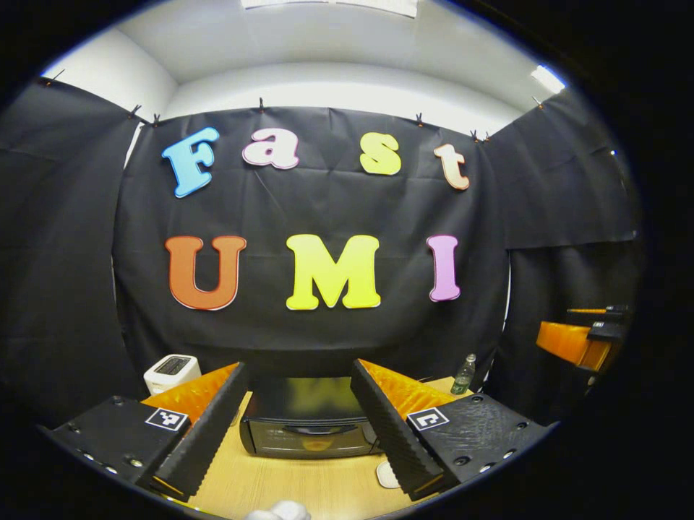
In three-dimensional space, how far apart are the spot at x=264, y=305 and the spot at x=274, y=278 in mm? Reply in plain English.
Going straight from the spot at x=264, y=305 to the spot at x=274, y=278 covers 104 millimetres.
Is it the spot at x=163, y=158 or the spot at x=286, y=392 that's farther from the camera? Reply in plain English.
Of the two, the spot at x=163, y=158 and the spot at x=286, y=392, the farther is the spot at x=163, y=158.
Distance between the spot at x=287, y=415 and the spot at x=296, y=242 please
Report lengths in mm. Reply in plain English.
Measured in 3D, the distance from the spot at x=287, y=415 to the spot at x=296, y=242 is 575 millimetres.
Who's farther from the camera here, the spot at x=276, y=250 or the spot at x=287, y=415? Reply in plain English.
Looking at the spot at x=276, y=250 and the spot at x=287, y=415, the one further back is the spot at x=276, y=250.
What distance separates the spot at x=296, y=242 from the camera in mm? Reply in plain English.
In this image, the depth of the spot at x=296, y=242 is roughly 737 millimetres.
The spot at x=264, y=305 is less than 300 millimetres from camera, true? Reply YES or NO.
NO
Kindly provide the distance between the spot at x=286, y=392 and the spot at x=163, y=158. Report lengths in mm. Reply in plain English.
Straight-line distance, the spot at x=286, y=392 to the spot at x=163, y=158: 1035 millimetres.
